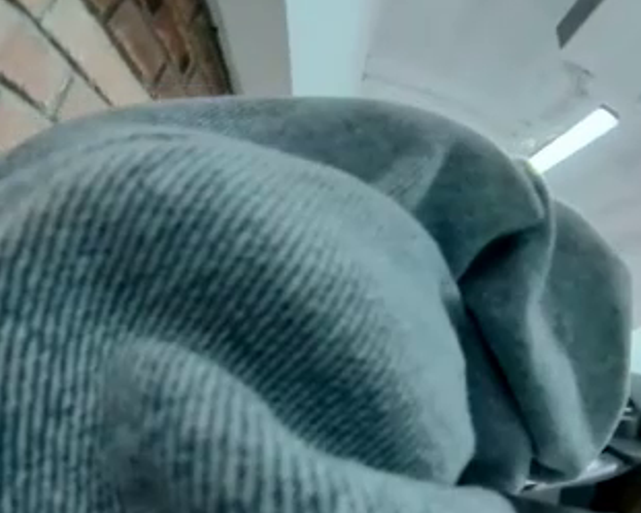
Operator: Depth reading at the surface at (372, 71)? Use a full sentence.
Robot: From the lens, the surface at (372, 71) is about 80.8 inches away.
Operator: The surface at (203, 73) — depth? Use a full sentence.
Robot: In this image, the depth of the surface at (203, 73) is roughly 18.3 inches.
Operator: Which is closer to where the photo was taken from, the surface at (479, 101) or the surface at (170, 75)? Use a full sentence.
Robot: Checking the surface at (479, 101) against the surface at (170, 75), the one with less depth is the surface at (170, 75).
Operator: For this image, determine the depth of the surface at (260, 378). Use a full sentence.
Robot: The camera sees the surface at (260, 378) at a depth of 2.3 inches.
